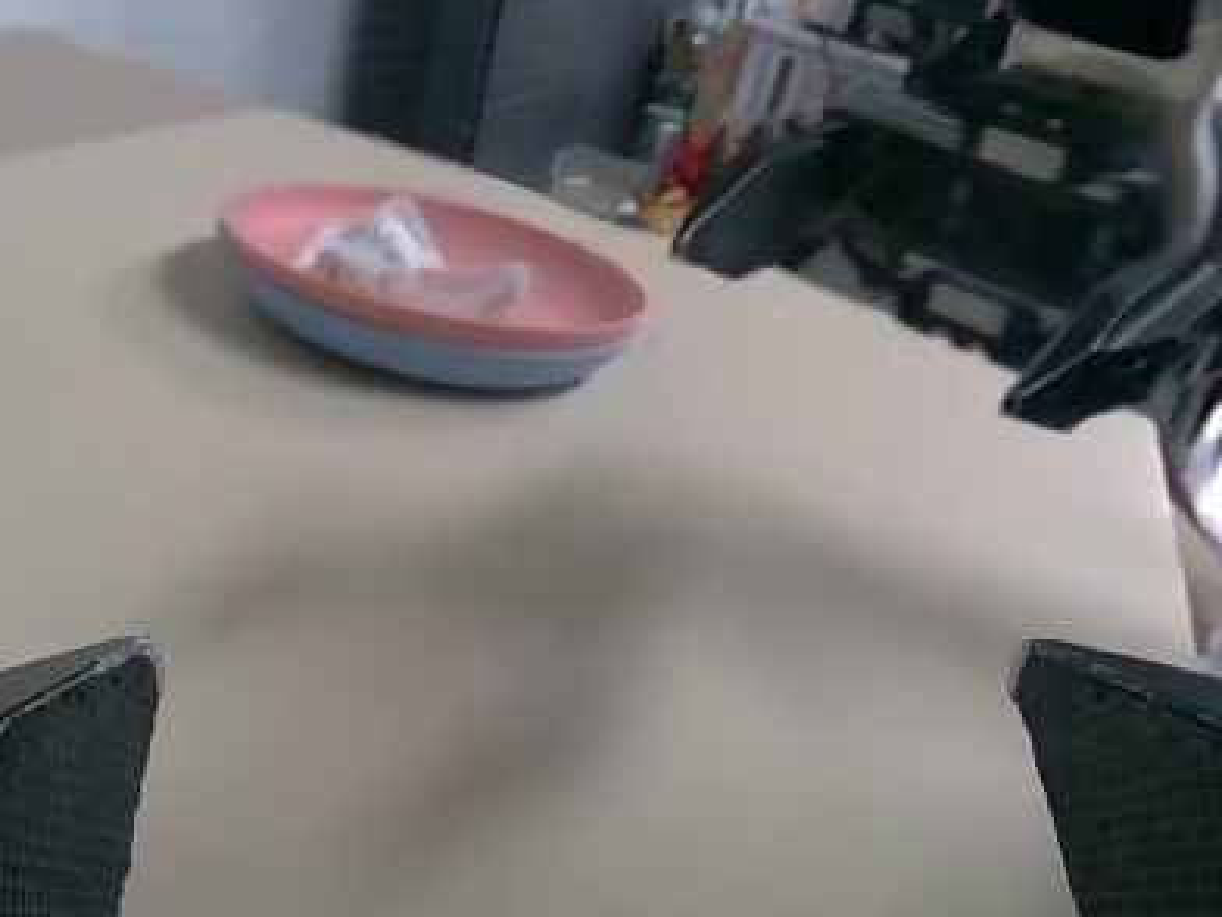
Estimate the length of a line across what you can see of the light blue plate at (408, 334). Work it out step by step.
Actual size ≈ 13.8 cm
Opposite edges: (254, 302), (589, 373)
Apparent size = √((589 - 254)² + (373 - 302)²) = 342 px
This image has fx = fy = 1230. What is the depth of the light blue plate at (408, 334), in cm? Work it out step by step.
Distance = focal length · actual size / apparent size = 1230 · 13.8 / 342 = 49.6 cm
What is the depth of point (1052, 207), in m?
0.27
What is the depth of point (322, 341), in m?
0.48
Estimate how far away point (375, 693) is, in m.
0.32
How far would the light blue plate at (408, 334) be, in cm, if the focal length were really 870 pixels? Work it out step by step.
Distance = focal length · actual size / apparent size = 870 · 13.8 / 342 = 35.1 cm
